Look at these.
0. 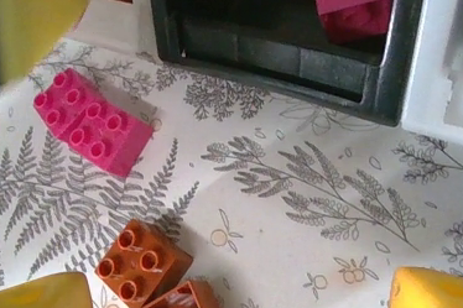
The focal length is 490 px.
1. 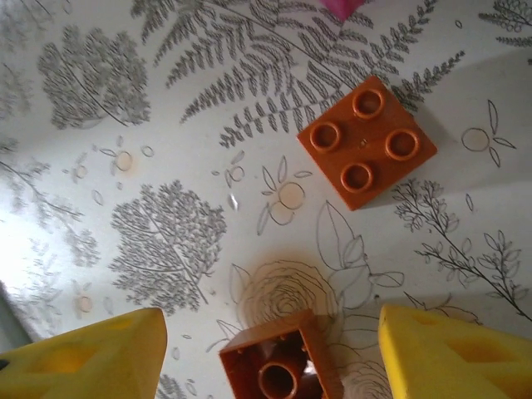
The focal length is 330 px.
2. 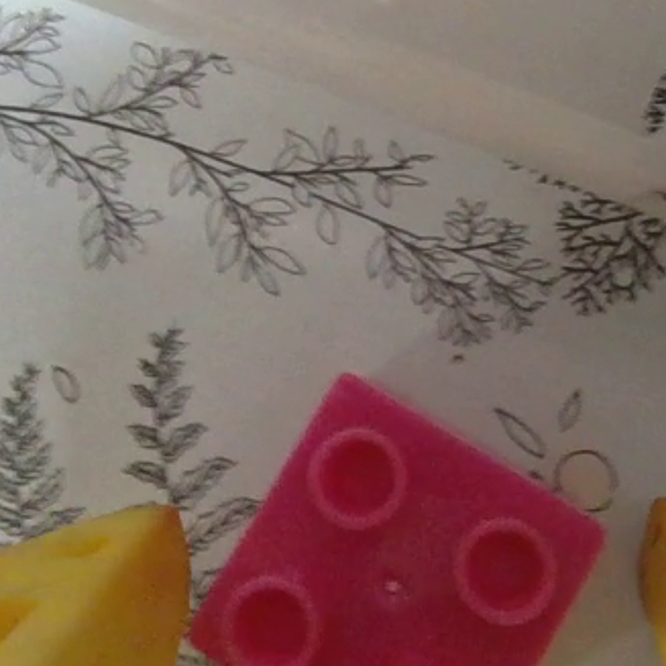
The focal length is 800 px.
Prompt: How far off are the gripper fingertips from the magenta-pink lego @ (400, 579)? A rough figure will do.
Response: around 17 millimetres

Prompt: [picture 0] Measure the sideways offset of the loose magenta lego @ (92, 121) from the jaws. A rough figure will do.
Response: 77 millimetres to the left

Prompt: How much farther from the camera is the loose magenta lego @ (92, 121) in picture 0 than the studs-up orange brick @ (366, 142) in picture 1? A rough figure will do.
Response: 160 millimetres

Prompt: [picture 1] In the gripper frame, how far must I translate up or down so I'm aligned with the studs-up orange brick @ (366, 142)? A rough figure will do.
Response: 45 millimetres up

